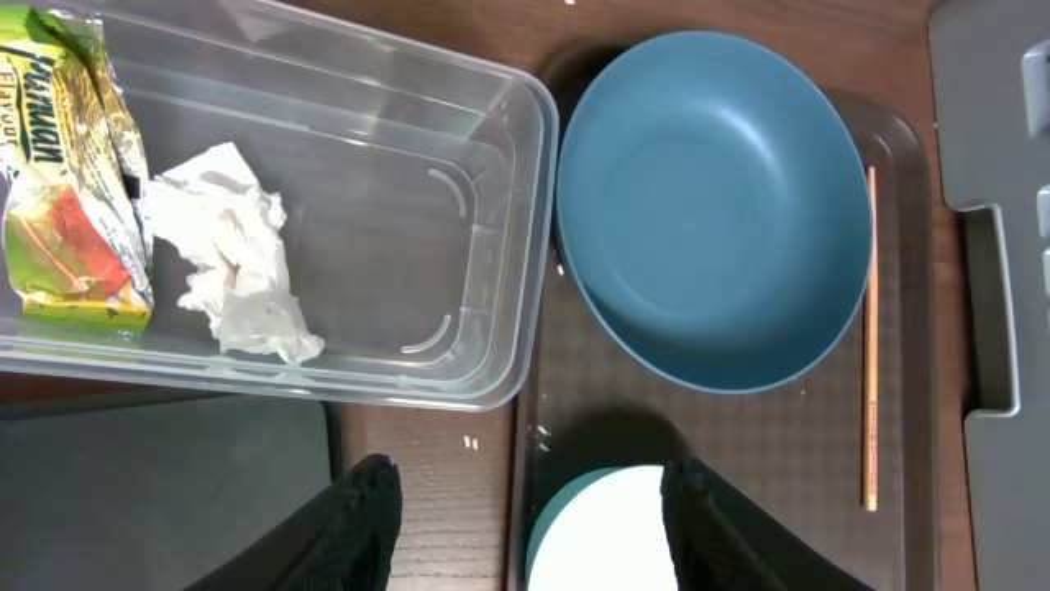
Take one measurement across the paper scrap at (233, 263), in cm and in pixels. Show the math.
True span ≈ 9.4 cm
Edge pixels: (194, 158), (267, 354)
Apparent span = √((267 − 194)² + (354 − 158)²) = 209 px
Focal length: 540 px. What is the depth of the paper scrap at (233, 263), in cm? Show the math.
Distance = focal length × true span ÷ apparent span = 540 × 9.4 ÷ 209 = 24.3 cm
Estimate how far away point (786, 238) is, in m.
0.348
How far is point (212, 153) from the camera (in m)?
0.240
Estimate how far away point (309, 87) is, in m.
0.283
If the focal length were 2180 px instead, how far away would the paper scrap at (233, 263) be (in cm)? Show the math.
Distance = focal length × true span ÷ apparent span = 2180 × 9.4 ÷ 209 = 98.0 cm
